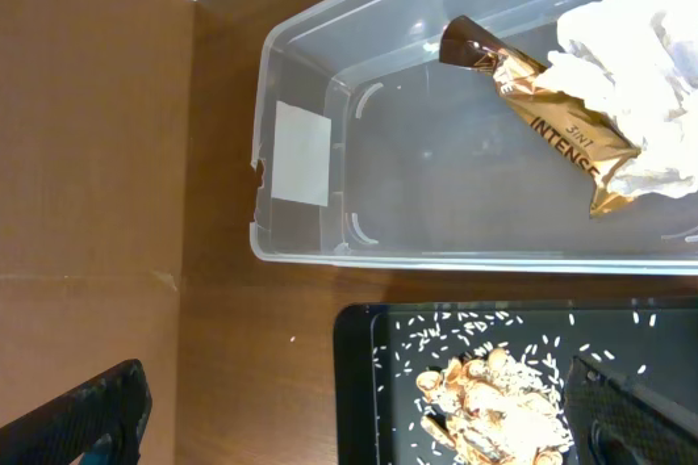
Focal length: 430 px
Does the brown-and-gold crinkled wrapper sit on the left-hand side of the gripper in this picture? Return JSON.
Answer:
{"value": false}
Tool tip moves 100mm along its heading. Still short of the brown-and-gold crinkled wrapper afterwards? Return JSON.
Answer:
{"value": true}
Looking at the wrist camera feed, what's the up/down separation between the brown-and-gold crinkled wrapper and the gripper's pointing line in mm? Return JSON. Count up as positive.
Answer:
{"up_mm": 14}
